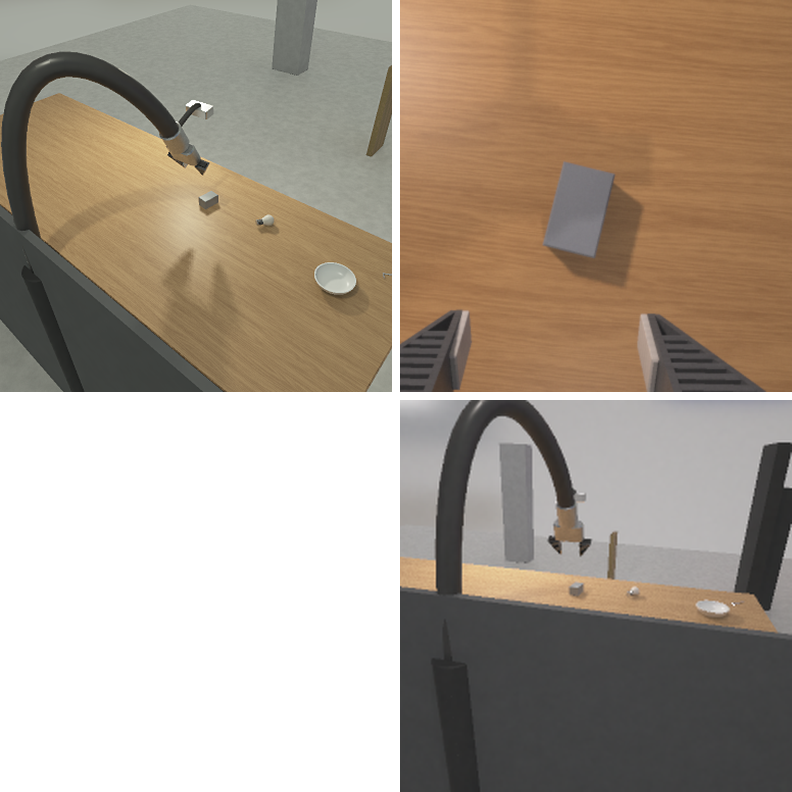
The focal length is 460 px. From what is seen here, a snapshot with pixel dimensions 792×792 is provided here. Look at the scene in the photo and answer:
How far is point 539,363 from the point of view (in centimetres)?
28.7

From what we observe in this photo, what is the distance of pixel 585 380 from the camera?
0.947 feet

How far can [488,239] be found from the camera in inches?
11.46

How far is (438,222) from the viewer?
289 millimetres

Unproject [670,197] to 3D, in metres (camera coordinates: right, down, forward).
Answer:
(0.048, 0.001, 0.303)

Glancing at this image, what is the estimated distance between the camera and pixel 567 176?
268 mm

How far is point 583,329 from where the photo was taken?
291mm

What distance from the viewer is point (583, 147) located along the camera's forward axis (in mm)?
301

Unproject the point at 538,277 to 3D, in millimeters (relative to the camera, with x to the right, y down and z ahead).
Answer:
(-37, 52, 292)

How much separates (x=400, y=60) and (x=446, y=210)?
0.104 m

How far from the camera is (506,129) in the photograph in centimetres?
29.8

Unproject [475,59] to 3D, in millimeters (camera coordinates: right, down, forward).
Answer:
(-79, -90, 300)

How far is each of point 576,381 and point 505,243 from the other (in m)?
0.097

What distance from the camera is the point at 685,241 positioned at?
0.988ft
